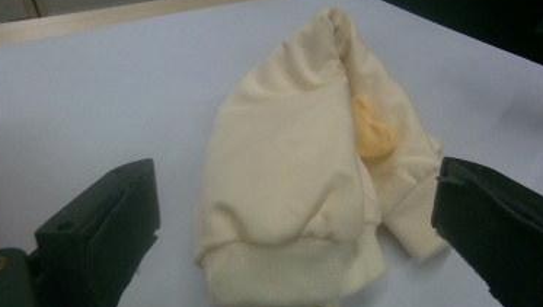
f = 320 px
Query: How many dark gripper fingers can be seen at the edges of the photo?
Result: Two
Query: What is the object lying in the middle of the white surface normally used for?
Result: Wearing as clothing
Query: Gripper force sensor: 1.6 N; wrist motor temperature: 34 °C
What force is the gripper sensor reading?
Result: 1.6 N
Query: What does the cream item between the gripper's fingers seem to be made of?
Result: It seems to be made of soft fabric.
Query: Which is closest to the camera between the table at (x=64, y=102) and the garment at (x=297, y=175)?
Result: garment
